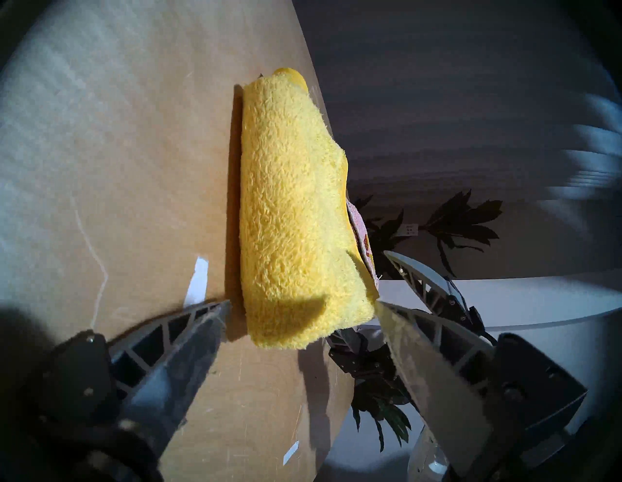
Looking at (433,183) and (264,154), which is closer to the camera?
(264,154)

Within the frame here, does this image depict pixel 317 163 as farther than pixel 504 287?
No

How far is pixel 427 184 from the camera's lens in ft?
4.594

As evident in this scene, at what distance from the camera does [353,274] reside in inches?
7.16

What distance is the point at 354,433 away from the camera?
1469 mm

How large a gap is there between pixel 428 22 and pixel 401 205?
1.158 meters

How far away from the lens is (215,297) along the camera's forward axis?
12.2 cm

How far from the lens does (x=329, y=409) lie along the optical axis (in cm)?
38.4

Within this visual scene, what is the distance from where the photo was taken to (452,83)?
31.62 inches

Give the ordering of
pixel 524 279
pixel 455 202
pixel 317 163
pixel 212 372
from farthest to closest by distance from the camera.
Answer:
pixel 455 202
pixel 524 279
pixel 317 163
pixel 212 372

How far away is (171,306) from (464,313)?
0.686ft

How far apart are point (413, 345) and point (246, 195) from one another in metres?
0.109

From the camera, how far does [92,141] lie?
0.206 feet

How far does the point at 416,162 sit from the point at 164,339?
1409mm

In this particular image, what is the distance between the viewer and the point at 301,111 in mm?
145

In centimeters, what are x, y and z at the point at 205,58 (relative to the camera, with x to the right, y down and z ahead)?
(-5.5, -9.8, 11.3)

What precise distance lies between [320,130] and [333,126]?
39.96 inches

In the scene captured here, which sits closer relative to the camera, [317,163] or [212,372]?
[212,372]

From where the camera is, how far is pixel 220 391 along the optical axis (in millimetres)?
122

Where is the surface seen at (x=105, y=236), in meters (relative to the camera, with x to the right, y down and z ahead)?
(-0.066, -0.001, 0.069)

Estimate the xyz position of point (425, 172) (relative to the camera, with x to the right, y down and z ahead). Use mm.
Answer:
(681, -387, 1306)

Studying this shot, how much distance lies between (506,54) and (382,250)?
1.173 metres

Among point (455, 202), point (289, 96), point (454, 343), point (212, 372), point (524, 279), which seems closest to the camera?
point (454, 343)
